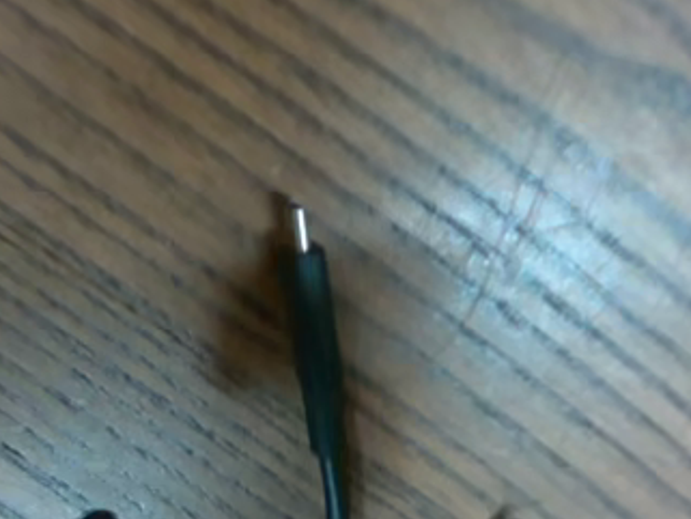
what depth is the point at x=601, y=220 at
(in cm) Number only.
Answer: 12.0
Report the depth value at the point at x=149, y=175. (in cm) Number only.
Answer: 11.4
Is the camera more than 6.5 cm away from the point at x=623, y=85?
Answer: yes
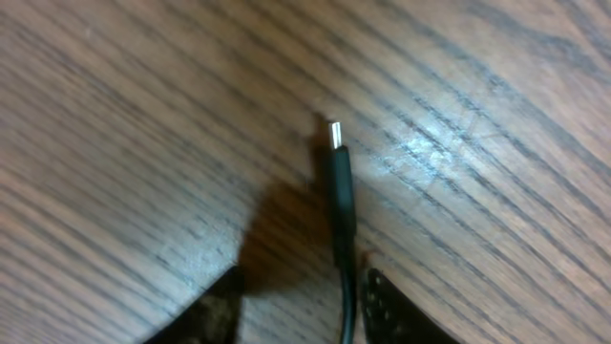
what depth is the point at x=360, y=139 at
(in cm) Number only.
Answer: 8.7
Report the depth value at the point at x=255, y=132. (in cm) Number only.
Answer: 8.7
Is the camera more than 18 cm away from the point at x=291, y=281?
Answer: no
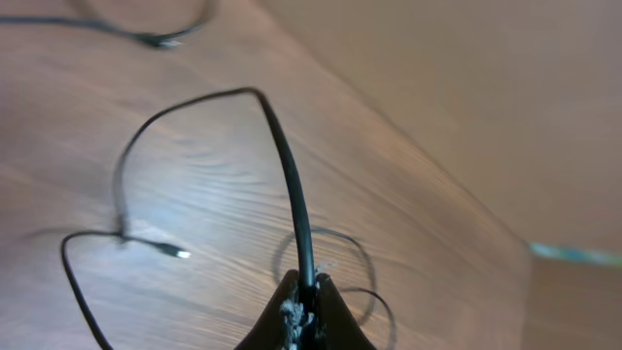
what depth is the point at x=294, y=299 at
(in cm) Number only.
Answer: 7.5
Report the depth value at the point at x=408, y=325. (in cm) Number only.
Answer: 66.8
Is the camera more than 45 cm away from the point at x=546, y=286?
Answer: yes
